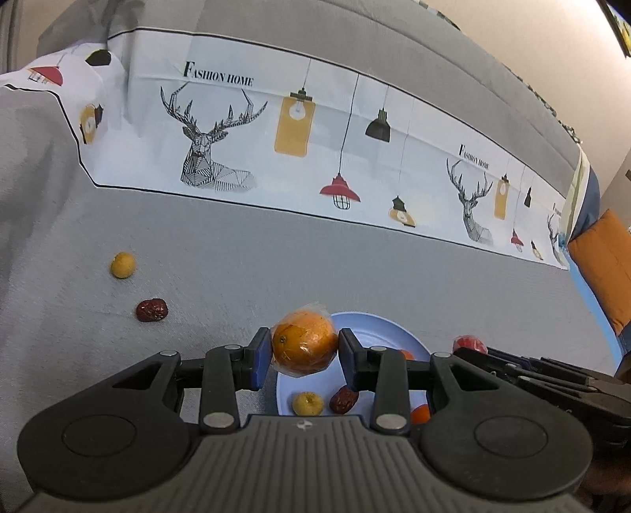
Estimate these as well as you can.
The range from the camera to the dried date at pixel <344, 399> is 25.2 cm.
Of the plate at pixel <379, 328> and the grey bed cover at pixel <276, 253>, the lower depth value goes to the plate.
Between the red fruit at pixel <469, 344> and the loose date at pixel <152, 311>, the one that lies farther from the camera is the loose date.
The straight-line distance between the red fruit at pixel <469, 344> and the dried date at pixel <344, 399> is 12.5 cm.
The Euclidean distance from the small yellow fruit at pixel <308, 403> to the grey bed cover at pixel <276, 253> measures 20.5 cm.
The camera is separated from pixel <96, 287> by 25.2 cm.
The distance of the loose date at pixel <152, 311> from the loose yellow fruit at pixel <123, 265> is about 6.2 cm.
